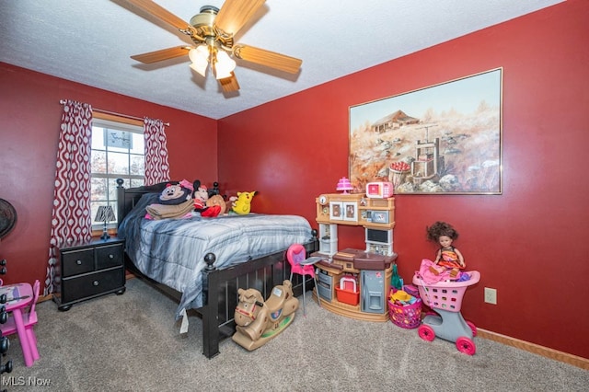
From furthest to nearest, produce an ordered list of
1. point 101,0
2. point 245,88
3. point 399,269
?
point 245,88
point 399,269
point 101,0

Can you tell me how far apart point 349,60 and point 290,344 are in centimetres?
261

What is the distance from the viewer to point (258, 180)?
3.86 metres

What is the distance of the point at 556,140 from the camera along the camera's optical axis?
1809mm

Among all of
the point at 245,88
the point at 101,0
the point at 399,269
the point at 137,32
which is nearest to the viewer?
the point at 101,0

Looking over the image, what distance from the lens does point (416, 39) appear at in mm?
2195

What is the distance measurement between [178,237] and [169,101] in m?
2.39

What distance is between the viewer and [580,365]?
172 cm

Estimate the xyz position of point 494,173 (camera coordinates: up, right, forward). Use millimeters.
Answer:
(177, 1572, 2006)

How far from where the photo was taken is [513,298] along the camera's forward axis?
1970 millimetres

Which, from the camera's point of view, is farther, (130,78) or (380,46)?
(130,78)

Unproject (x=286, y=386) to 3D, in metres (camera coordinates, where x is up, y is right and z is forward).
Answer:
(-1.14, -0.05, 1.53)

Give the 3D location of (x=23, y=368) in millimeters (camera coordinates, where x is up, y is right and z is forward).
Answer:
(-1139, -1790, 1687)

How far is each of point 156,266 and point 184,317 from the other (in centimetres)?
70

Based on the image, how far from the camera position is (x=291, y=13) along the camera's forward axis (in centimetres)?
189

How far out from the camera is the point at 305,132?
3.23 m

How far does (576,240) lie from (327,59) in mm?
2436

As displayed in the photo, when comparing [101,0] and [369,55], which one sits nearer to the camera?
[101,0]

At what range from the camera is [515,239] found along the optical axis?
6.41ft

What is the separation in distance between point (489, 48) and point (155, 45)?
2.81m

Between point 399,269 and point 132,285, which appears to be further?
point 132,285

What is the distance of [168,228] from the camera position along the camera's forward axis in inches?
93.4

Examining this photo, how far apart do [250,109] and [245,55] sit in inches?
86.8
